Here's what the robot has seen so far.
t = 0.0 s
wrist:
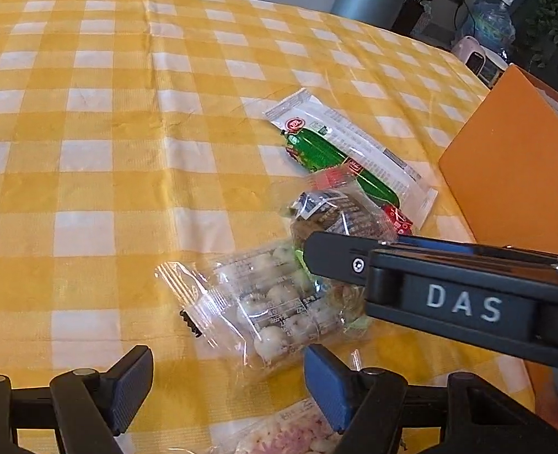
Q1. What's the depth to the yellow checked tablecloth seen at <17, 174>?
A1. 7.5 inches

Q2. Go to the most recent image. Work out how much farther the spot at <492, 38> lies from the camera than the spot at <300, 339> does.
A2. 66.6 inches

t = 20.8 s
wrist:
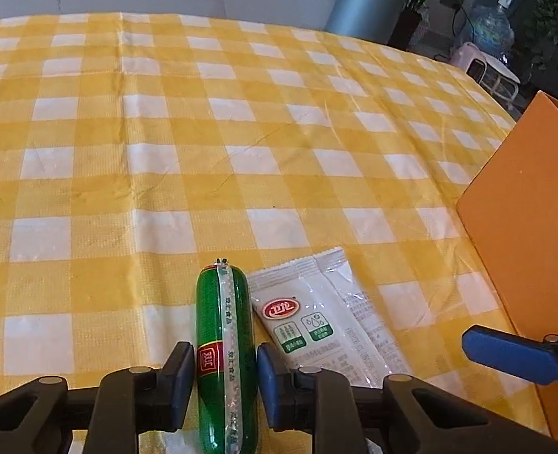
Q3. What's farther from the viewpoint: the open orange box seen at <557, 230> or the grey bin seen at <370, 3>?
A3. the grey bin

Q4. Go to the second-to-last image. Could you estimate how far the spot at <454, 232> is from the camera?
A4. 11.7 inches

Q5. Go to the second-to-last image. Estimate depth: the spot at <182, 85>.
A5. 11.3 inches

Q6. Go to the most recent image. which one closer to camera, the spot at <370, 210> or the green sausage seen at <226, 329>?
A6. the green sausage seen at <226, 329>

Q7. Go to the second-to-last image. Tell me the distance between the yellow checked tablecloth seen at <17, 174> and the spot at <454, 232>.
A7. 11.8 inches

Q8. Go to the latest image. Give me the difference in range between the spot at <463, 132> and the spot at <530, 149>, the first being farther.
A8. 6.9 inches

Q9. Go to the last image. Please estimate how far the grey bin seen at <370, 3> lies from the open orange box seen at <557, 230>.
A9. 54.1 inches

